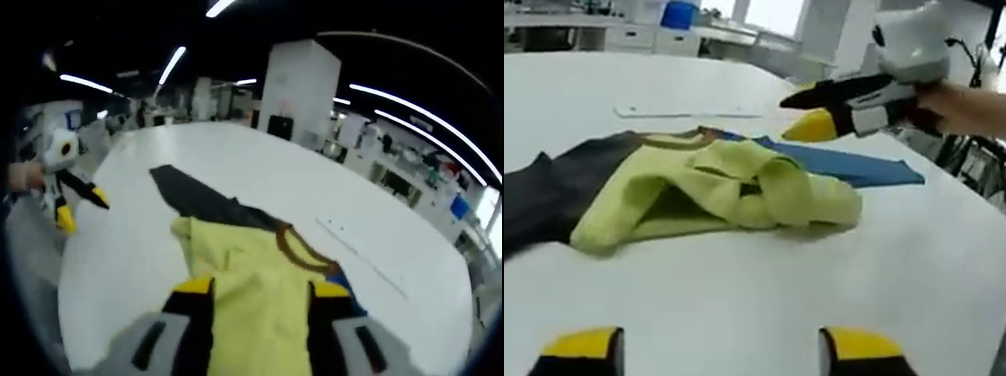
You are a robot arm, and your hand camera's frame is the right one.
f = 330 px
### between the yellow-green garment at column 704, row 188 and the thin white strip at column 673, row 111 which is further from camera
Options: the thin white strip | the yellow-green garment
the thin white strip

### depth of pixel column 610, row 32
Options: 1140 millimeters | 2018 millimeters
2018 millimeters

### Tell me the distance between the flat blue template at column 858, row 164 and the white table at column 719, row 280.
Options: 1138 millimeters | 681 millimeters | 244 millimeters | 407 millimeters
407 millimeters

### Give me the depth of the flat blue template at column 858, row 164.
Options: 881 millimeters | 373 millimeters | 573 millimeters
573 millimeters

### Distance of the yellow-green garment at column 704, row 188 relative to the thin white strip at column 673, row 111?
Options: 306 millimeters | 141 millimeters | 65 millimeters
306 millimeters

